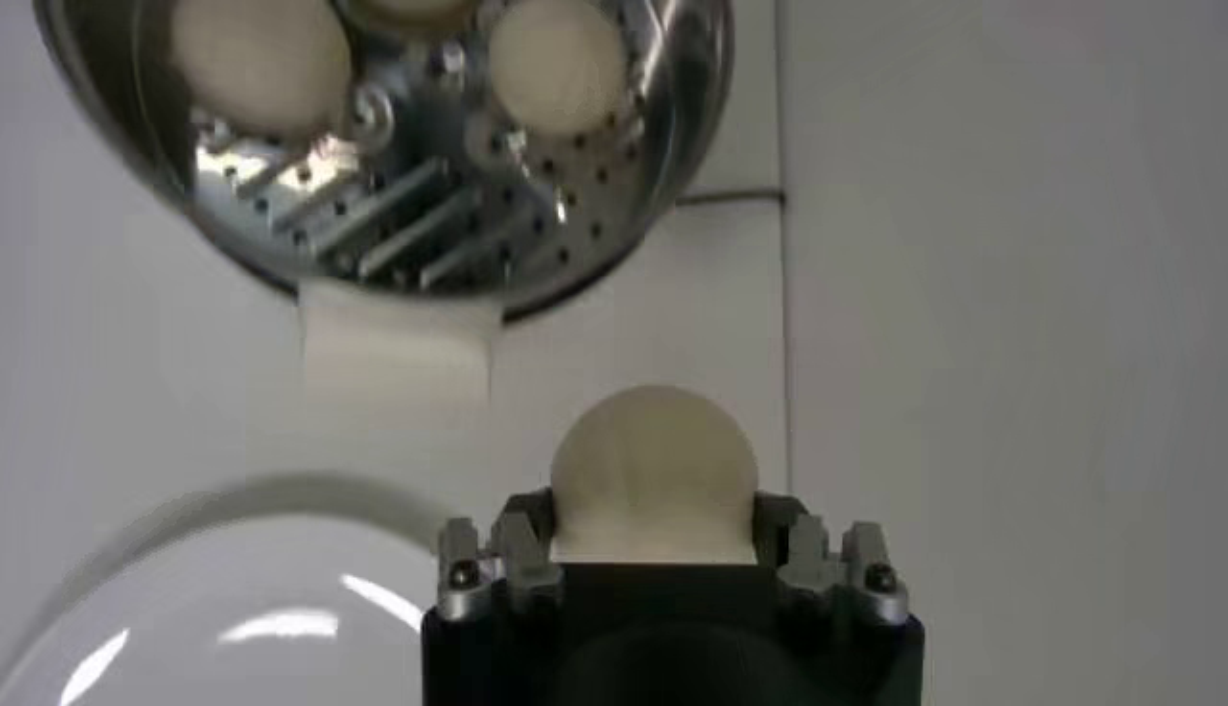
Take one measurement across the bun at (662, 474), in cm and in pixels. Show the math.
Actual span: about 7.6 cm
Edge pixels: (551, 474), (756, 474)
Span in the image = 756 - 551 = 205 px
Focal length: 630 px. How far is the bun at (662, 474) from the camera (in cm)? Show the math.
Depth = focal length * actual span / span in the image = 630 * 7.6 / 205 = 23.4 cm
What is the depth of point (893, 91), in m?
0.607
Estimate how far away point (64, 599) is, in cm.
38.5
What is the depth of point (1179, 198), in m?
0.698
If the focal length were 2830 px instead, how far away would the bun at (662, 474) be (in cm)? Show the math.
Depth = focal length * actual span / span in the image = 2830 * 7.6 / 205 = 104.9 cm
